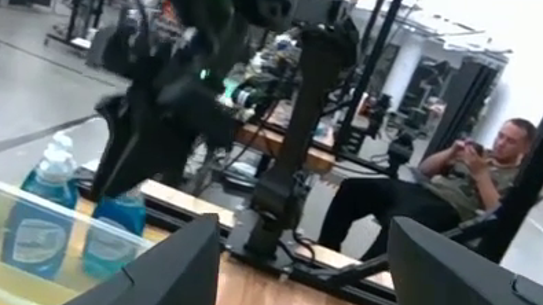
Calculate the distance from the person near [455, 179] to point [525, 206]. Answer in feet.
6.3 ft

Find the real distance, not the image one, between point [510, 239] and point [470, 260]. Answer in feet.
2.5 ft

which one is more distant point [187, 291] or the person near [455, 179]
the person near [455, 179]

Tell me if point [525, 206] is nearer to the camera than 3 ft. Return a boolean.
true

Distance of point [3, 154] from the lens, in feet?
9.0 ft

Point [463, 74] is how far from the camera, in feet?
16.3 ft

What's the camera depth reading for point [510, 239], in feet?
2.4 ft

